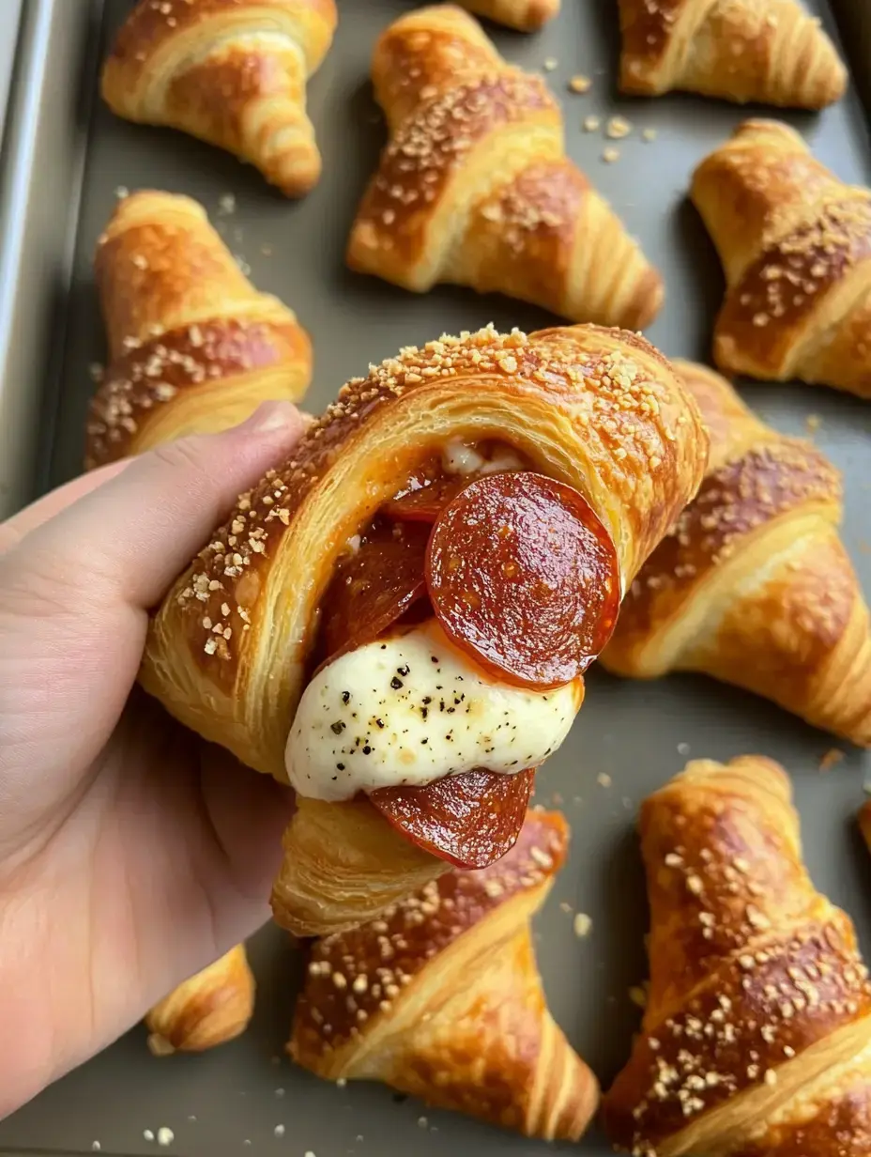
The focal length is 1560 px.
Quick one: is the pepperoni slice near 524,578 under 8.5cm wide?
Yes.
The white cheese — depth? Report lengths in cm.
27.4
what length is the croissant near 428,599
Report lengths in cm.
12.4
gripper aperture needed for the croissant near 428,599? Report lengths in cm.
7.1
